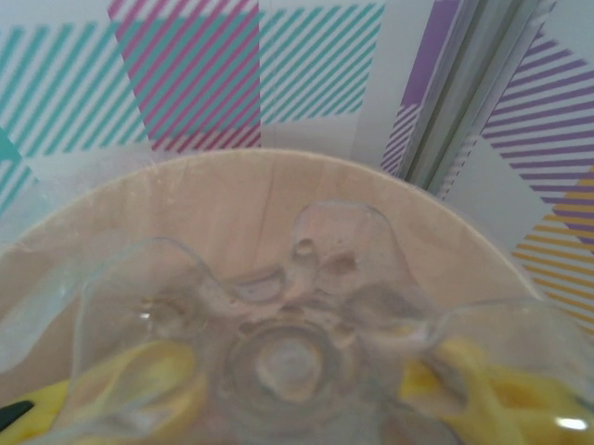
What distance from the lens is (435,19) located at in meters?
0.265

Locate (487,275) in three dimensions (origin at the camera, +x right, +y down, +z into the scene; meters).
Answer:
(0.097, 0.026, 0.180)

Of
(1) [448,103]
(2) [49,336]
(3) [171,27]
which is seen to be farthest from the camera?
(1) [448,103]

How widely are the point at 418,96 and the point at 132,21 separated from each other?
0.231 meters

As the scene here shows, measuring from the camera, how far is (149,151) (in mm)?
285

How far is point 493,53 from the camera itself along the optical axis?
26.5cm

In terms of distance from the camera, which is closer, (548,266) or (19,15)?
(19,15)

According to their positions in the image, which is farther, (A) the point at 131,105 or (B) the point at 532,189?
(B) the point at 532,189

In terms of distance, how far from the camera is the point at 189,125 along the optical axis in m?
0.277

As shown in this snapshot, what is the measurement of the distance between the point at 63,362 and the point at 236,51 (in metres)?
0.218

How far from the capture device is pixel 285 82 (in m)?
0.271

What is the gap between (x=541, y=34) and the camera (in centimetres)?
24.4

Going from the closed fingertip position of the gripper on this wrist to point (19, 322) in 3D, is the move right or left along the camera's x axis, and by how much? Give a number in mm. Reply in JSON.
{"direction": "left", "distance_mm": 133}

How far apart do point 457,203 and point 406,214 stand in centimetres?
18.2

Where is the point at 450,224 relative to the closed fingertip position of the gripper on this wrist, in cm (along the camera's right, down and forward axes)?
(8.1, -3.5, 9.6)

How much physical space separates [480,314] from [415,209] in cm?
6.3

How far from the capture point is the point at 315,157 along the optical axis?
0.696 ft

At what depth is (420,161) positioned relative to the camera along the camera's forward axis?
1.158 feet

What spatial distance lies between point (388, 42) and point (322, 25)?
0.056 m

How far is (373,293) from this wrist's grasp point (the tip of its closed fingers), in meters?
0.157

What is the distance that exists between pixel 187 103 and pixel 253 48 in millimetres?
61

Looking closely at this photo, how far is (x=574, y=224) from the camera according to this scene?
249 mm

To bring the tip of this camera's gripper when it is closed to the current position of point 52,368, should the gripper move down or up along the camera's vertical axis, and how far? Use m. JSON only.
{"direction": "down", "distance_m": 0.045}

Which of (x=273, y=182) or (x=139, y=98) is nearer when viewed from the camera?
(x=273, y=182)

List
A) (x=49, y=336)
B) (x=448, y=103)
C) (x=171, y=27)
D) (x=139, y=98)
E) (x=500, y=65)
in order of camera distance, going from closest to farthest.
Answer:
1. (x=49, y=336)
2. (x=171, y=27)
3. (x=139, y=98)
4. (x=500, y=65)
5. (x=448, y=103)

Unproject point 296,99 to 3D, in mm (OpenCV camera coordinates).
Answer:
(3, -97, 286)

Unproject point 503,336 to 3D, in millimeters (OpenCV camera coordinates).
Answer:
(102, 55, 175)
